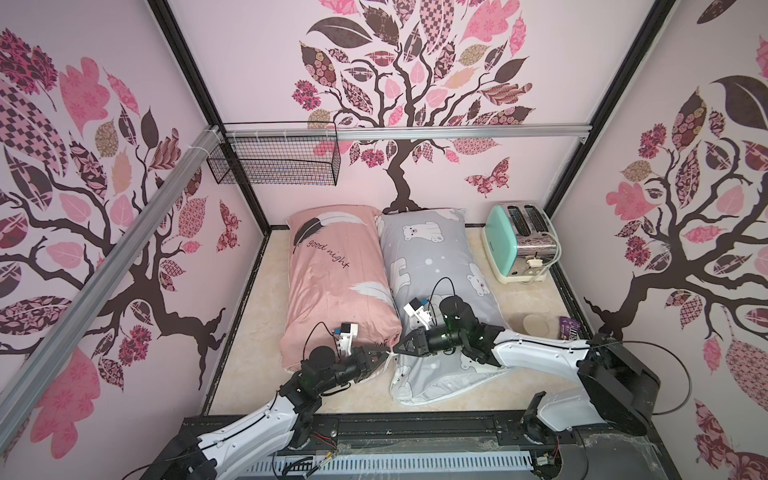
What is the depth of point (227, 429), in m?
0.501
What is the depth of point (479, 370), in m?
0.835
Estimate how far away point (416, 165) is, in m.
1.083
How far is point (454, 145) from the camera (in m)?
1.021
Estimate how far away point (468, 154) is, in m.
1.048
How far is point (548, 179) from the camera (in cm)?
114.8
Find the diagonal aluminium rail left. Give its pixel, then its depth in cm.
(209, 141), 84.6 cm
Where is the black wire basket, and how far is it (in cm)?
(280, 156), 97.8 cm
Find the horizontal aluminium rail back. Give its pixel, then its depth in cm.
(286, 132), 92.7 cm
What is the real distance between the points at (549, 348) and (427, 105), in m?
0.760
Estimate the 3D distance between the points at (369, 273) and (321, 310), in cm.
18.2
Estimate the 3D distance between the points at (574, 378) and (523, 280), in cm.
58.9
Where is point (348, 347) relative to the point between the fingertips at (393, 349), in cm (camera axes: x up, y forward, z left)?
0.9, -1.8, 11.4
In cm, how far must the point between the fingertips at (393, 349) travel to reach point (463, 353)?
19.0
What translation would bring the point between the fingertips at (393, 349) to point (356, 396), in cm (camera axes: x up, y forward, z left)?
-15.3, 6.0, 10.3
